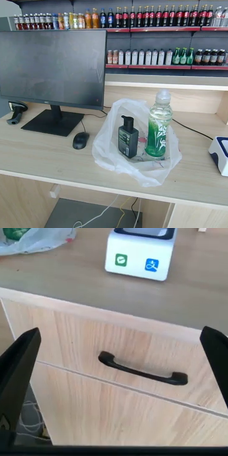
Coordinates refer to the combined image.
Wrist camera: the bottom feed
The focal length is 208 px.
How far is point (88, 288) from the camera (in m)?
0.289
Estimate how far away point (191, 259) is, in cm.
36.8
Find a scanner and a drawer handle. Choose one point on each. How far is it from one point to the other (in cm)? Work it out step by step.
Scanner: at (139, 254), depth: about 27.7 cm
Drawer handle: at (142, 368), depth: about 29.3 cm
Difference across the image: about 15.6 cm
Depth difference = 29.3 - 27.7 = 1.6 cm
Distance = sqrt(difference across the image^2 + depth difference^2) = sqrt(15.6^2 + 1.6^2) = 15.7 cm
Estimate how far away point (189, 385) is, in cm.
29.3
